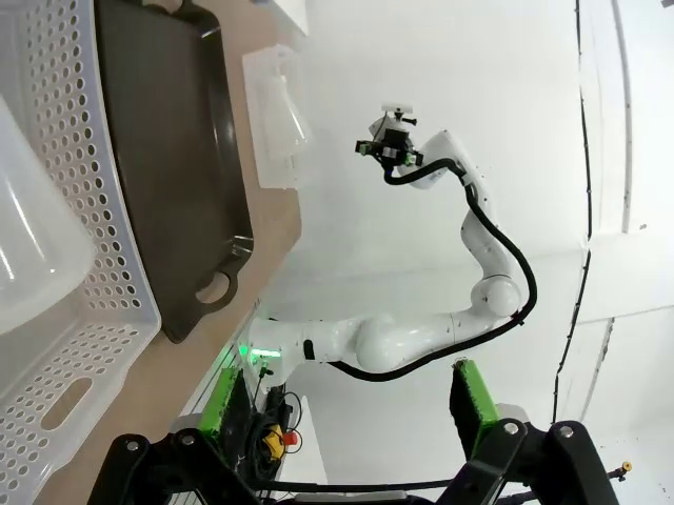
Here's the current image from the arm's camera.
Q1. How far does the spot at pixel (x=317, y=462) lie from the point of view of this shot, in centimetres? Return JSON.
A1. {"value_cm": 151.5}

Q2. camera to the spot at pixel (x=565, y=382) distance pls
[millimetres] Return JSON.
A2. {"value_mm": 1801}

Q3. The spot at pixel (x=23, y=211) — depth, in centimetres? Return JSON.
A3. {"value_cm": 14.6}

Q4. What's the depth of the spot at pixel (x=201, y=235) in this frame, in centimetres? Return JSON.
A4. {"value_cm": 48.9}

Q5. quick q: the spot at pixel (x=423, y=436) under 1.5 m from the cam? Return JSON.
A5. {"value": false}

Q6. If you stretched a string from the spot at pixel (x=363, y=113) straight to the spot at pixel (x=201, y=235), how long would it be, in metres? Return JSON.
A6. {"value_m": 1.260}

